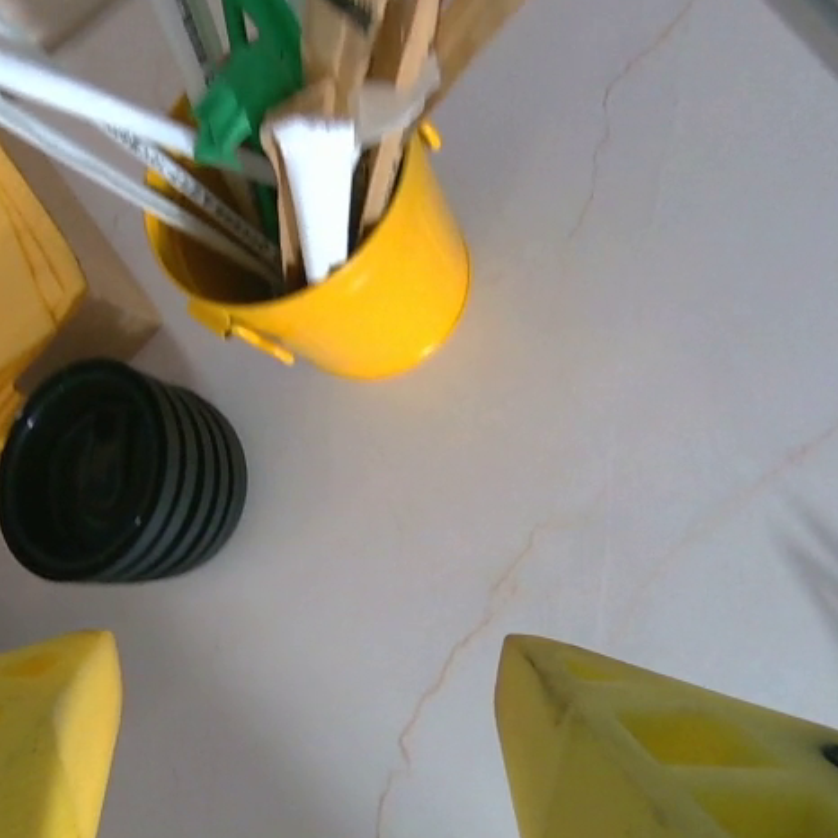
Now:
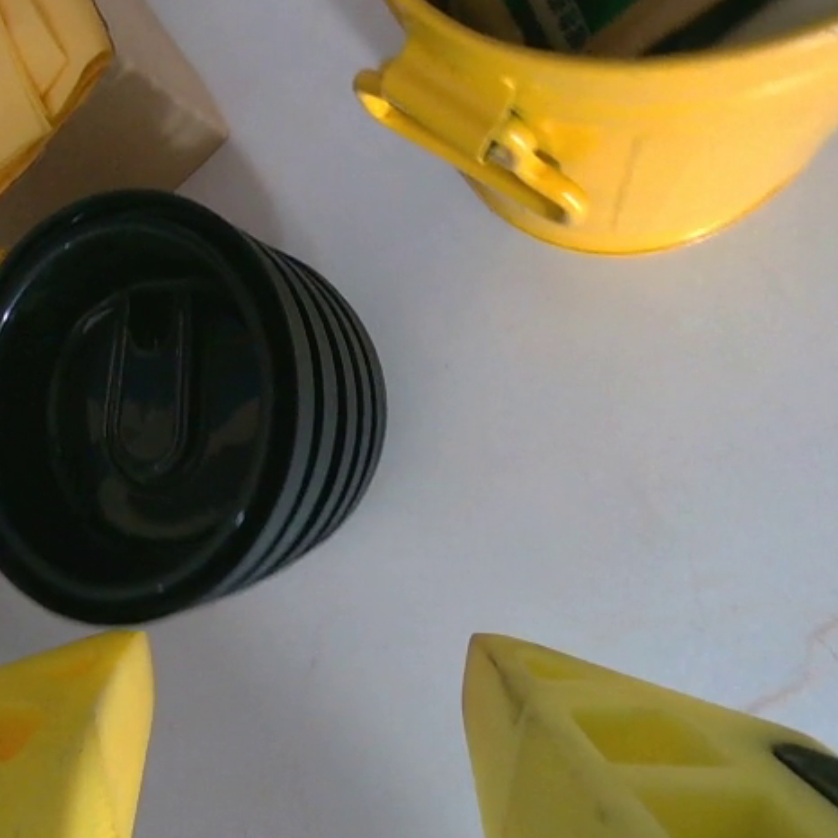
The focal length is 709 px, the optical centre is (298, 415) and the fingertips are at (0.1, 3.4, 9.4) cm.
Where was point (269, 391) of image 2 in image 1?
[155, 459]
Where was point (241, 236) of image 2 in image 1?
[143, 376]
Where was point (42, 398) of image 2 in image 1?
[46, 474]
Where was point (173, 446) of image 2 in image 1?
[115, 493]
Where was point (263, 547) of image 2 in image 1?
[148, 539]
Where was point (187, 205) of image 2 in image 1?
[120, 365]
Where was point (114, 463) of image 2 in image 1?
[85, 506]
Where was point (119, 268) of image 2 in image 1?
[89, 399]
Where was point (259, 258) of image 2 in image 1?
[154, 390]
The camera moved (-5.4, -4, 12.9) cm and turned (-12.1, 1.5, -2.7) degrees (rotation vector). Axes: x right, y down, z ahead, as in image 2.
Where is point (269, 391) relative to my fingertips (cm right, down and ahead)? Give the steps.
In image 1: (155, 459)
Lens distortion: small
Corrected for the turn = (155, 459) rotated by (12.1, -1.5, 2.7) degrees = (136, 301)
Disparity in x = 136 - 269 = -133 px
Pixels from centre = 136 - 298 = -162 px
Depth = (focal length × move right - pixels from centre × move ahead) / disparity = (709 × (-5.4) - (-162) × 12.9) / (-133) = (-3828.6 - (-2089.8)) / (-133) = -1738.8 / (-133) = 13.1 cm
Right of the camera = (x - centre x) × depth / focal length = (269 - 298) × 13.1 / 709 = -0.5 cm
Down from the camera = (y - centre y) × depth / focal length = (391 - 415) × 13.1 / 709 = -0.4 cm
From the fingertips = (right, down, depth) - fingertips = (-0.5, -0.4, 13.1) - (0.1, 3.4, 9.4) = (-0.6, -3.8, 3.7) cm
Between the fingers? no
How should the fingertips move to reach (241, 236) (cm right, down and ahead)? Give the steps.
In image 1: (143, 376)
Lens distortion: small
Corrected for the turn = (143, 376) rotated by (12.1, -1.5, 2.7) degrees = (123, 213)
Disparity in x = 123 - 241 = -118 px
Pixels from centre = 123 - 298 = -175 px
Depth = (focal length × move right - pixels from centre × move ahead) / disparity = (709 × (-5.4) - (-175) × 12.9) / (-118) = (-3828.6 - (-2257.5)) / (-118) = -1571.1 / (-118) = 13.3 cm
Right of the camera = (x - centre x) × depth / focal length = (241 - 298) × 13.3 / 709 = -1.1 cm
Down from the camera = (y - centre y) × depth / focal length = (236 - 415) × 13.3 / 709 = -3.4 cm
From the fingertips = (right, down, depth) - fingertips = (-1.1, -3.4, 13.3) - (0.1, 3.4, 9.4) = (-1.2, -6.8, 3.9) cm
Between the fingers? no
